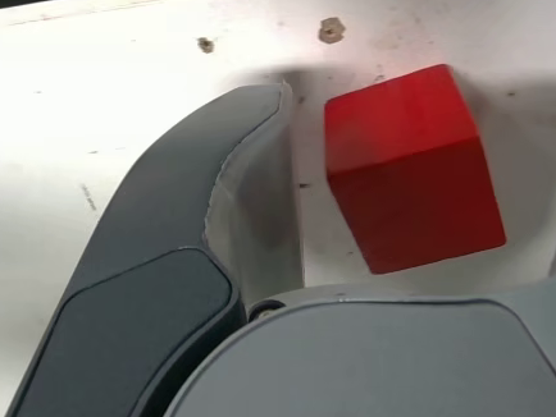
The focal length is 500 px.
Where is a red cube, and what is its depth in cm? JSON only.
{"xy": [408, 172], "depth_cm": 12.2}
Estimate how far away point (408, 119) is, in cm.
13.2
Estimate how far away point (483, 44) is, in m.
0.148
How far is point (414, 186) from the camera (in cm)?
12.4
